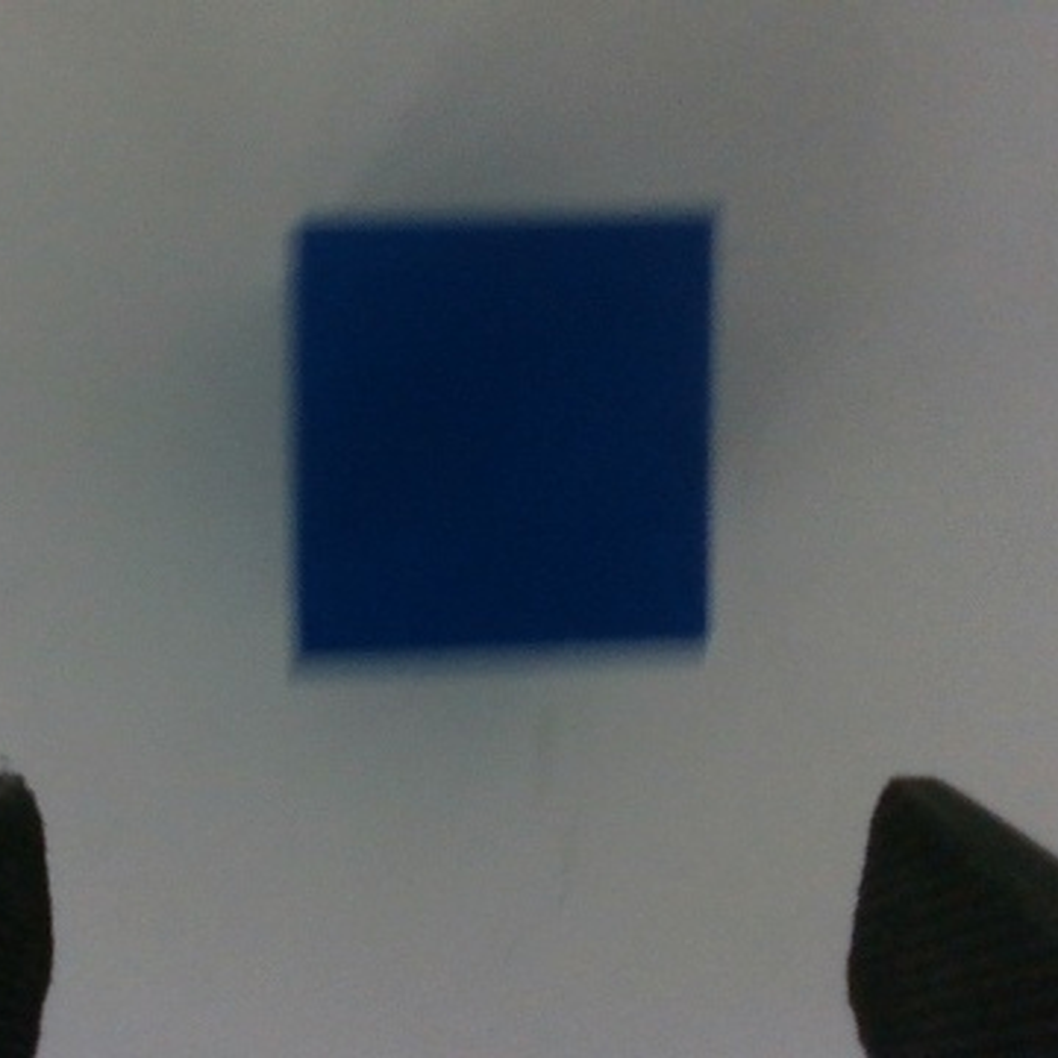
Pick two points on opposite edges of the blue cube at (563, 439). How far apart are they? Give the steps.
Real size ≈ 4.9 cm
Edge pixels: (295, 439), (709, 439)
Size in pixels = 709 - 295 = 414 px
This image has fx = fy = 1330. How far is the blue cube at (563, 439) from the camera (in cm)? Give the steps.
Distance from the camera = focal length * real size / size in pixels = 1330 * 4.9 / 414 = 15.7 cm
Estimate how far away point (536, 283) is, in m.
0.153
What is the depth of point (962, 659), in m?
0.212
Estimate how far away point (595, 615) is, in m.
0.155
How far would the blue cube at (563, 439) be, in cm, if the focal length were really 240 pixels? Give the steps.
Distance from the camera = focal length * real size / size in pixels = 240 * 4.9 / 414 = 2.8 cm
